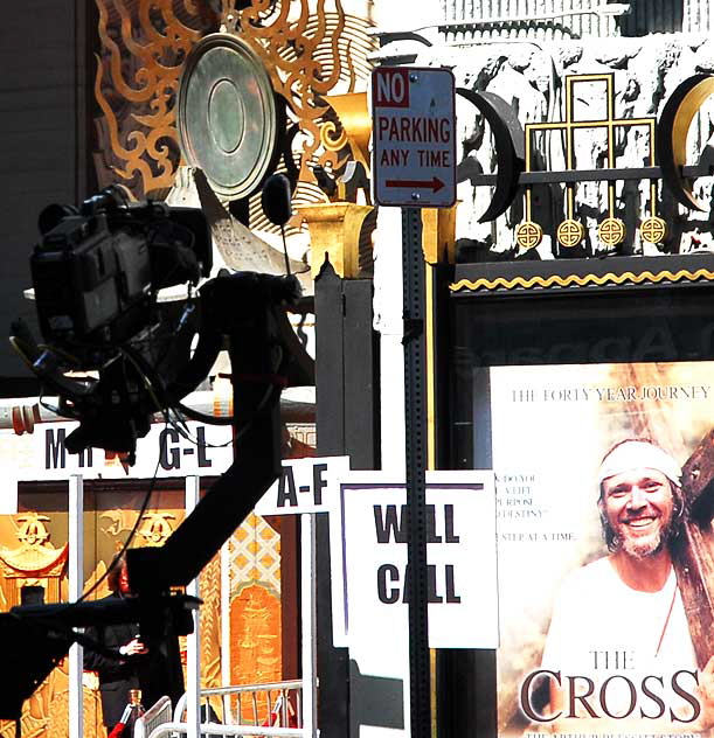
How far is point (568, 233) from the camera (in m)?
19.615
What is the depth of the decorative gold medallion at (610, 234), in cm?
1944.7
